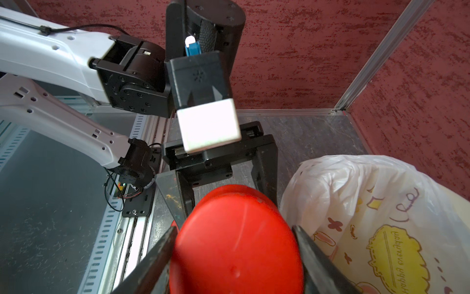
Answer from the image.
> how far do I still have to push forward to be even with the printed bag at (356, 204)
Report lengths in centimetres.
~9.8 cm.
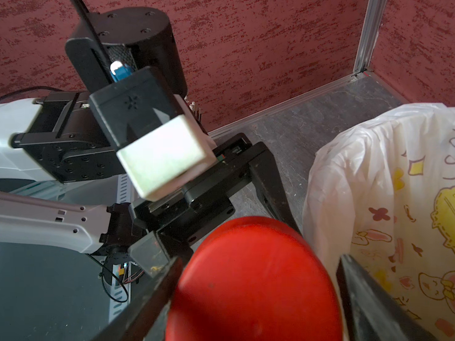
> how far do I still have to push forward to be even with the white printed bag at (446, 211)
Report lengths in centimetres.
~12.7 cm.
